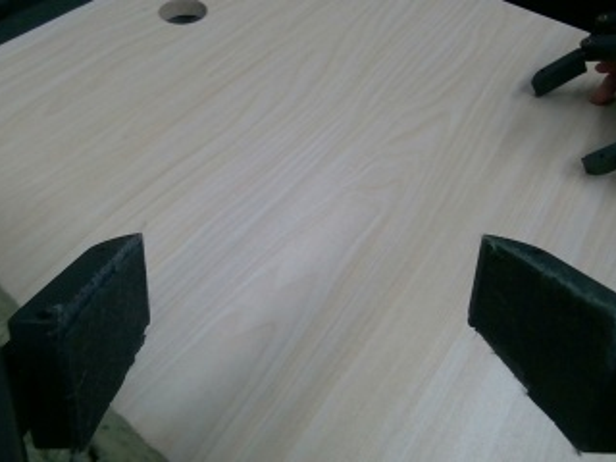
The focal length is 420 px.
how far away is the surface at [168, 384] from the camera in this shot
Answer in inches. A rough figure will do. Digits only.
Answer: 9
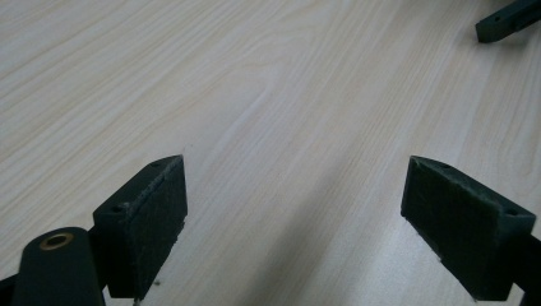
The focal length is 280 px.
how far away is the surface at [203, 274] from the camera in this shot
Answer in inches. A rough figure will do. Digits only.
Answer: 5
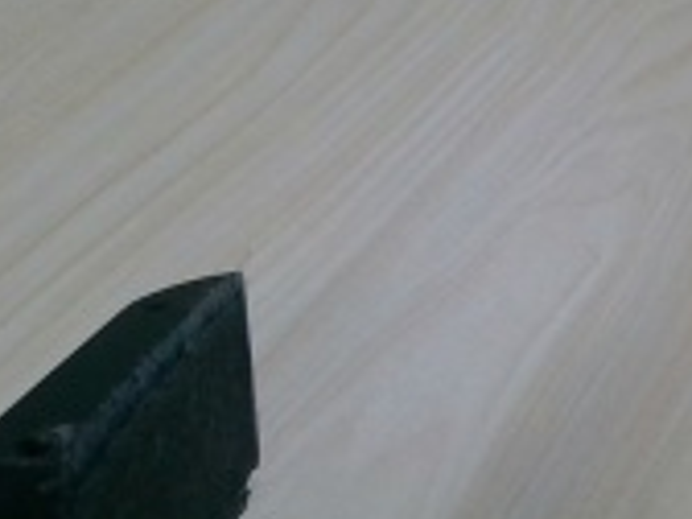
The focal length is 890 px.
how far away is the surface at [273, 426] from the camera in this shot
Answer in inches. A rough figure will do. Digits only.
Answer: 10
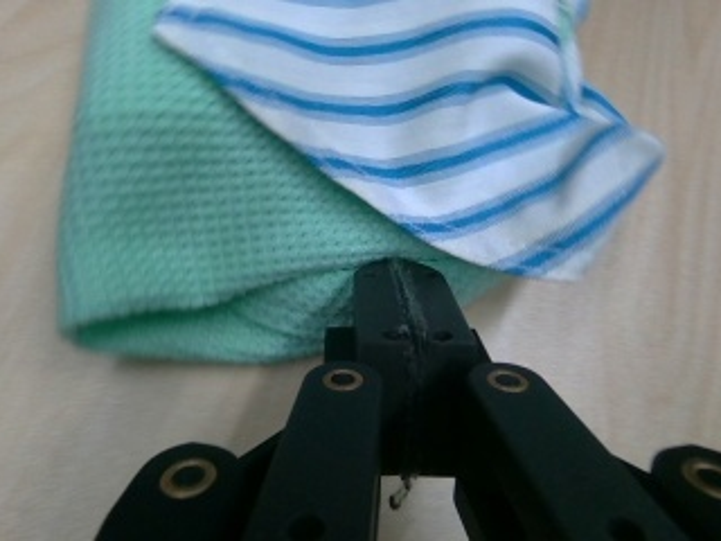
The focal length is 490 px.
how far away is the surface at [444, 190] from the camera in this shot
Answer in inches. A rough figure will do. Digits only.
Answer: 4
